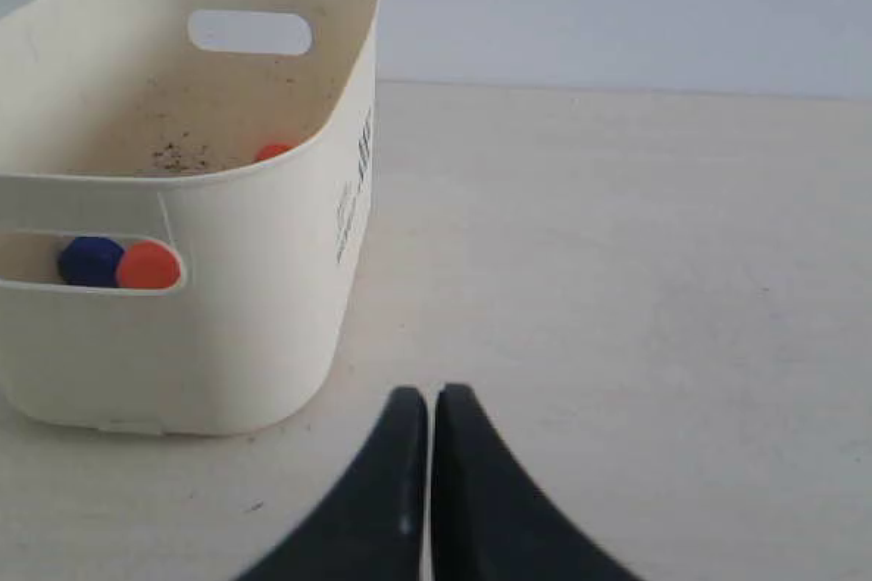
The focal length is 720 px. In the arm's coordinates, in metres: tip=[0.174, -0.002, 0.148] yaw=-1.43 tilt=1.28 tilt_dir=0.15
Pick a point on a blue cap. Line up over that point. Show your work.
Blue cap: at (91, 261)
Going straight down, the gripper lands: below the image
Gap right in the image ≈ -0.185 m
Gap up in the image ≈ 0.234 m
Image right, in the arm's axes = (cos(yaw), sin(yaw)) = (cos(-1.43), sin(-1.43)) = (0.140, -0.990)
Image up, in the arm's axes = (-sin(yaw), cos(yaw)) = (0.990, 0.140)
Move = gap right × image right + gap up × image up = -0.185 × (0.140, -0.990) + 0.234 × (0.990, 0.140) = (0.206, 0.216) m
New position = tip + move = (0.174, -0.002) + (0.206, 0.216) = (0.380, 0.214) m
Distance to move = √(0.206² + 0.216²) = 0.298 m
Lined up to begin with (within 0.02 m)? 0.298 ≥ 0.02, so no
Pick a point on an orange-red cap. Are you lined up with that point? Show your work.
Orange-red cap: at (150, 268)
Going straight down, the gripper lands: below the image
Gap right in the image ≈ -0.150 m
Gap up in the image ≈ 0.224 m
Image right, in the arm's axes = (cos(yaw), sin(yaw)) = (cos(-1.43), sin(-1.43)) = (0.140, -0.990)
Image up, in the arm's axes = (-sin(yaw), cos(yaw)) = (0.990, 0.140)
Move = gap right × image right + gap up × image up = -0.150 × (0.140, -0.990) + 0.224 × (0.990, 0.140) = (0.201, 0.180) m
New position = tip + move = (0.174, -0.002) + (0.201, 0.180) = (0.375, 0.178) m
Distance to move = √(0.201² + 0.180²) = 0.270 m
Lined up (within 0.02 m)? 0.270 ≥ 0.02, so no
